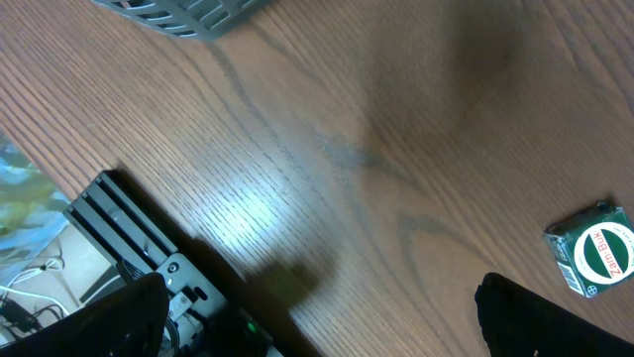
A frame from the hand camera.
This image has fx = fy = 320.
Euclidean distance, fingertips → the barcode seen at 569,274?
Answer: It's 31.3 cm.
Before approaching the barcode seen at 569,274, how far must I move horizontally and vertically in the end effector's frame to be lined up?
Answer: The gripper should go 23.3 cm to the right and 13.8 cm down.
